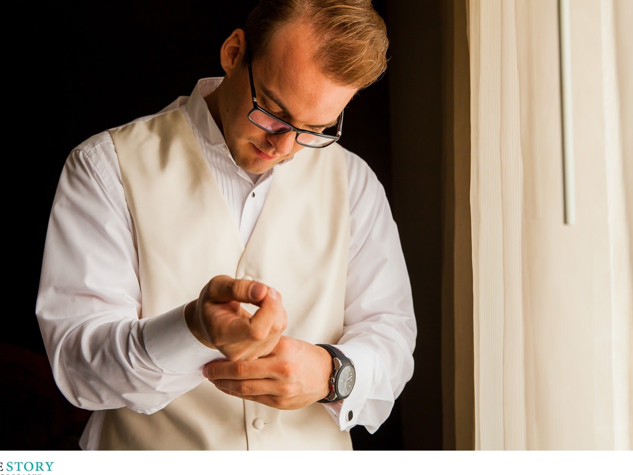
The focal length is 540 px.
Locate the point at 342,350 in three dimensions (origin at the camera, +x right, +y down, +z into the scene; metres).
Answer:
(0.05, 0.20, 0.95)

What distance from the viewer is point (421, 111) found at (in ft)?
3.44

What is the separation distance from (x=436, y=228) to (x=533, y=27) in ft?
1.41

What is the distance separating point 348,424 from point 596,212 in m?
0.61

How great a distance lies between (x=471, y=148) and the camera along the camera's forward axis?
1.03 meters

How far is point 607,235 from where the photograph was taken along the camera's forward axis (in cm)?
100

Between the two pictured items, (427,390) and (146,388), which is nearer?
(146,388)

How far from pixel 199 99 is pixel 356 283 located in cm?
46

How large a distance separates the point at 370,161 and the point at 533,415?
575 mm

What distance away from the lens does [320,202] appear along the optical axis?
1.04 metres

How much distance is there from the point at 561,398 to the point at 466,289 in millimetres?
266

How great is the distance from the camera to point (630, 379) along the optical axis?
0.98 m

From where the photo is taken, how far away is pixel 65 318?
0.91m

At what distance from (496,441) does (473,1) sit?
2.80 ft

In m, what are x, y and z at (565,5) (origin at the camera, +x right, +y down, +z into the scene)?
(0.46, -0.42, 0.96)

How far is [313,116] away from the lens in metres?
0.91

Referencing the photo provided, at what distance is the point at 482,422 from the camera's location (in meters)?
1.04

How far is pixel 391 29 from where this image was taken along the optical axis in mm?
1045

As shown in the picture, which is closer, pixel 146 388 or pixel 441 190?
pixel 146 388

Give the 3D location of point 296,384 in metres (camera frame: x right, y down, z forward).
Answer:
(-0.03, 0.23, 0.86)
